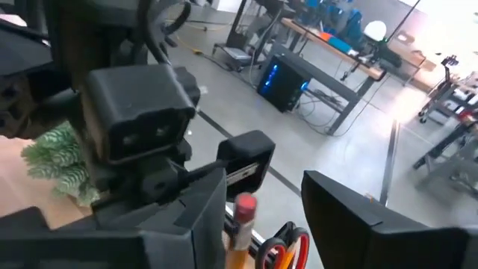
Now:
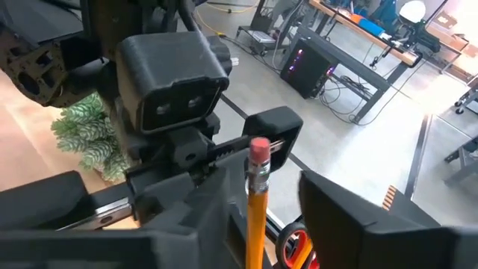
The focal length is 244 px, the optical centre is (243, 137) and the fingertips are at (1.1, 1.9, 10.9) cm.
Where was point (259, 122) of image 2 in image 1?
[232, 147]
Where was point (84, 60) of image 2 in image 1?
[53, 91]
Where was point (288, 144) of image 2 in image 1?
[262, 168]
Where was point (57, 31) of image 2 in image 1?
[25, 63]
